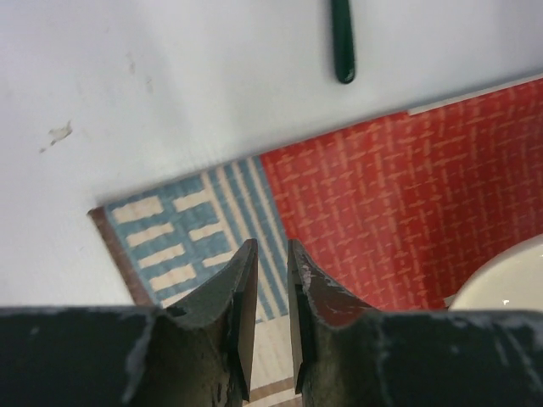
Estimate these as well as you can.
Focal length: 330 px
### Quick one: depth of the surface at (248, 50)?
It's about 21.1 centimeters away.

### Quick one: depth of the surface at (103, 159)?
It's about 22.1 centimeters away.

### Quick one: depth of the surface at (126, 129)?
It's about 21.7 centimeters away.

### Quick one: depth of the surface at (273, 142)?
It's about 22.8 centimeters away.

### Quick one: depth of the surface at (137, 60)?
It's about 20.7 centimeters away.

